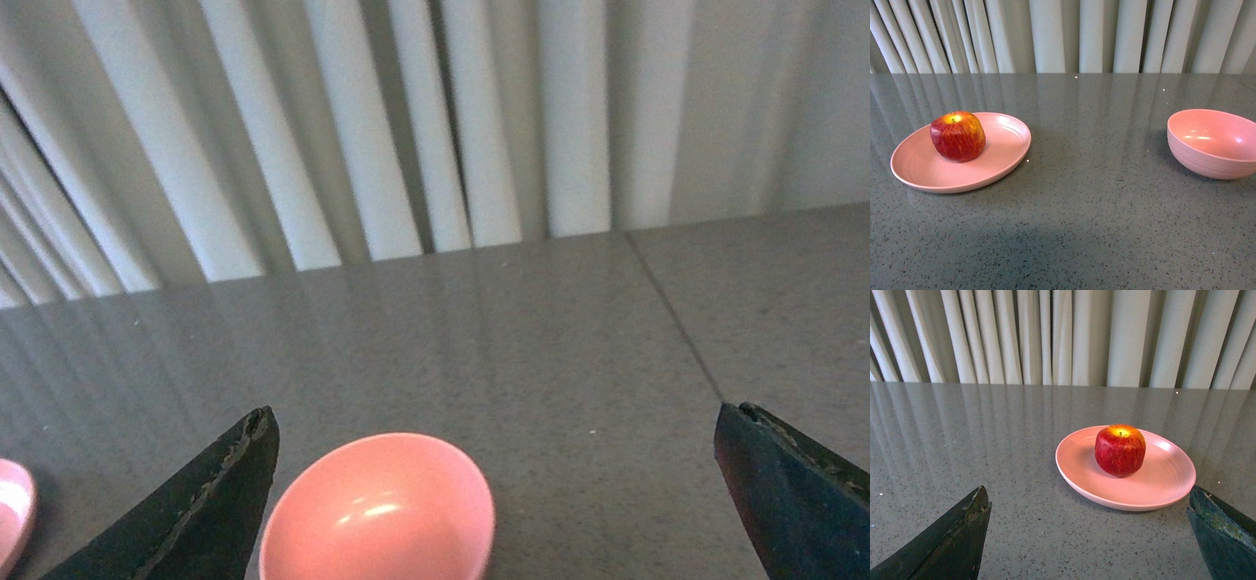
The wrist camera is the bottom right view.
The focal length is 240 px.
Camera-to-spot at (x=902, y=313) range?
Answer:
64.9 cm
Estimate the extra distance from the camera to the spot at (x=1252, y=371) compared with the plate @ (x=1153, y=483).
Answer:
36.0 cm
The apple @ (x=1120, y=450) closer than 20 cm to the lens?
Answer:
no
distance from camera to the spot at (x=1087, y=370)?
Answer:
70.4 cm
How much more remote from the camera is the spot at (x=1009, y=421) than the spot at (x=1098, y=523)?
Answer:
23.5 cm
